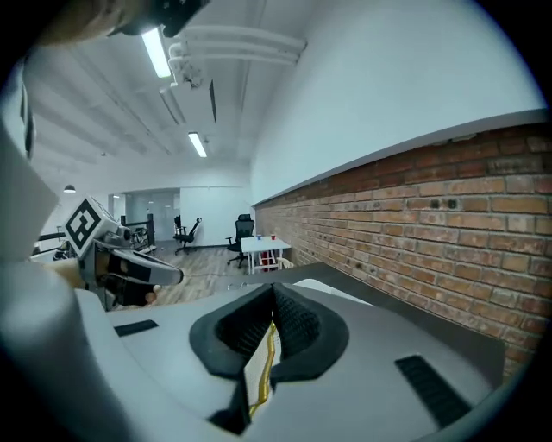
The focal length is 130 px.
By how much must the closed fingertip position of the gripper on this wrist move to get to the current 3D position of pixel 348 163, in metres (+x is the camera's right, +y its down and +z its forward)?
(0.399, -0.347, 0.502)

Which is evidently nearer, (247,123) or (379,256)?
(379,256)

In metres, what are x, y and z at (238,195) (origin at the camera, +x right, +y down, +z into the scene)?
(-1.210, -0.795, 4.307)

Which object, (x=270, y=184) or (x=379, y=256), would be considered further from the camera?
(x=270, y=184)

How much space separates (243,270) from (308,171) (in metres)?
2.383

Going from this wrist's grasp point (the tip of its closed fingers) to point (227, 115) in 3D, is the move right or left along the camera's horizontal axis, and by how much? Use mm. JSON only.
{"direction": "left", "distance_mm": 933}

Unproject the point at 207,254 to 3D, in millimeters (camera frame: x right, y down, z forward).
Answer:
(-1968, 1042, 3542)

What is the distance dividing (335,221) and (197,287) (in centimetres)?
228.0

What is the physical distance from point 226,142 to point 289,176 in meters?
2.877

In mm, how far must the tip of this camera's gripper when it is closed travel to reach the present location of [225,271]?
2833

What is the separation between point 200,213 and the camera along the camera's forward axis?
3.984 meters

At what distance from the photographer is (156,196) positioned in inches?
139.51

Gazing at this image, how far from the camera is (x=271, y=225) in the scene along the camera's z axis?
256.4 centimetres

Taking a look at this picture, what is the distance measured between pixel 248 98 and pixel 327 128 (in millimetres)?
1954

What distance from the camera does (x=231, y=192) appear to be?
13.899 ft

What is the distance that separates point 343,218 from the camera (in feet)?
2.689

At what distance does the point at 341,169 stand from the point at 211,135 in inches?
133.89

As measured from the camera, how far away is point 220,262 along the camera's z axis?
9.853ft

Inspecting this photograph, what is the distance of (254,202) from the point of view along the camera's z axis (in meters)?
3.690

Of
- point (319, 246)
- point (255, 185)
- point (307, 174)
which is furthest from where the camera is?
point (255, 185)

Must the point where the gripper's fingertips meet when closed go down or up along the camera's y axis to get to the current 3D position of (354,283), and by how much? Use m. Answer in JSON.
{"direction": "down", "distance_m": 0.326}

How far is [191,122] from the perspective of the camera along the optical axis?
1904 mm

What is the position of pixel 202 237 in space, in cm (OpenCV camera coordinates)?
(-240.3, 63.2, 402.5)

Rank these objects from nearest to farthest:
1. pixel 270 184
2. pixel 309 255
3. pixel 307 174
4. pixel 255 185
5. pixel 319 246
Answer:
pixel 307 174
pixel 319 246
pixel 309 255
pixel 270 184
pixel 255 185

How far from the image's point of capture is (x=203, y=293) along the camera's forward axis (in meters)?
1.719

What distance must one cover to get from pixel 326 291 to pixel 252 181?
152.55 inches

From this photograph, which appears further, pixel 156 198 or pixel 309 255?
pixel 156 198
